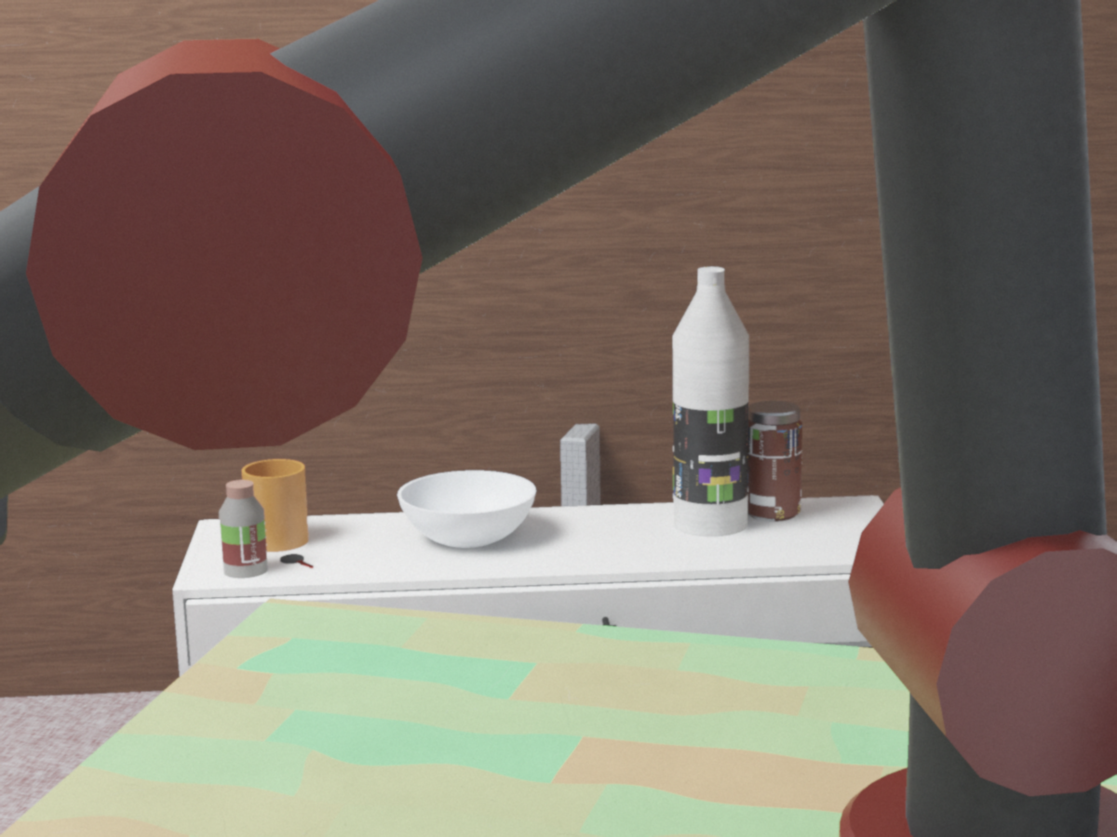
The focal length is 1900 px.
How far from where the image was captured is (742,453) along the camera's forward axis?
7.305ft

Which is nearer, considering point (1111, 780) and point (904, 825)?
point (904, 825)

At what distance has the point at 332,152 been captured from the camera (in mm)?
474

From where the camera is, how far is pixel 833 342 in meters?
2.888

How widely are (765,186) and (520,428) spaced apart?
0.517m

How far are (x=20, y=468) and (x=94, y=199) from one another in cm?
11.9

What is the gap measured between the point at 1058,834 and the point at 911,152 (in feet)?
0.882

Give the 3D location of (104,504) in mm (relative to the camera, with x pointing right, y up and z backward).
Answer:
(-689, -131, -2891)

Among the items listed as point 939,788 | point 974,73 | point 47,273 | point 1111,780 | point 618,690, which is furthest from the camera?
point 618,690

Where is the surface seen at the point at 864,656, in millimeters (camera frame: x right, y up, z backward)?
(164, -128, -1023)

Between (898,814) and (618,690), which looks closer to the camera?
(898,814)

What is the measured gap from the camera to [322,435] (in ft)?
9.453

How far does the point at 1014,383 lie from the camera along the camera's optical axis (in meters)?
0.675

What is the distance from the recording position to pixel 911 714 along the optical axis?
755mm

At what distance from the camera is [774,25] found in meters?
0.581

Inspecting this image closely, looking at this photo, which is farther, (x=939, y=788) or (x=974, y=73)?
(x=939, y=788)

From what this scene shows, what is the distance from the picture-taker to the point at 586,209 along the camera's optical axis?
2.811 meters

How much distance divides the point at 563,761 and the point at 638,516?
141.0 centimetres

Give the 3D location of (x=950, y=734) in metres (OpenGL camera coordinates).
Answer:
(0.142, -0.115, -0.691)

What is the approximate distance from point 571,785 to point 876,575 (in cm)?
20.6

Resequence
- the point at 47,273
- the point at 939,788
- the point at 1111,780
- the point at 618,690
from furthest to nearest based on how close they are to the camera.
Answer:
the point at 618,690 > the point at 1111,780 > the point at 939,788 > the point at 47,273

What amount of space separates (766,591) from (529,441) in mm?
837

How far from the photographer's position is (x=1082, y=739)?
0.700 m
